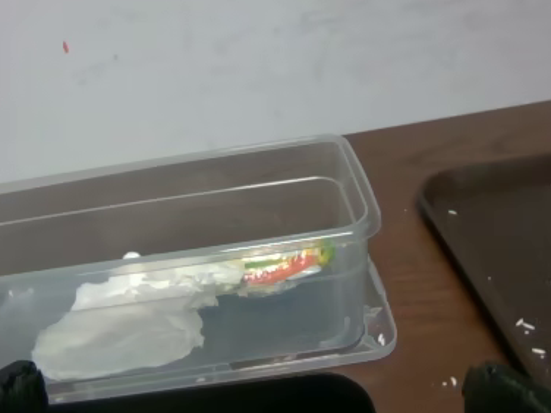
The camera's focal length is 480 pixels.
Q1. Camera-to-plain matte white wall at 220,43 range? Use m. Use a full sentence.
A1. In this image, the depth of the plain matte white wall at 220,43 is roughly 0.561 m.

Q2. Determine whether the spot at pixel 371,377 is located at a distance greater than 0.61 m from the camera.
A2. No.

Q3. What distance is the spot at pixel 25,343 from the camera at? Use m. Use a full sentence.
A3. The distance between the camera and the spot at pixel 25,343 comes out to 0.297 m.

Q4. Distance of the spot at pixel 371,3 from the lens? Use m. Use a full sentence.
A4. The camera sees the spot at pixel 371,3 at a depth of 0.556 m.

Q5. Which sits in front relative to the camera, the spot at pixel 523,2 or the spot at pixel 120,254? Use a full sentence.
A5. Out of the spot at pixel 523,2 and the spot at pixel 120,254, closest to the camera is the spot at pixel 120,254.

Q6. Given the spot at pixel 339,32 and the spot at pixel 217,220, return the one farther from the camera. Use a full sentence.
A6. Ranking the spot at pixel 339,32 and the spot at pixel 217,220 by depth, the farther comes out as the spot at pixel 339,32.

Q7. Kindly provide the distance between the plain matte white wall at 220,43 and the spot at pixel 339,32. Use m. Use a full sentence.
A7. The real-world distance between the plain matte white wall at 220,43 and the spot at pixel 339,32 is approximately 0.140 m.

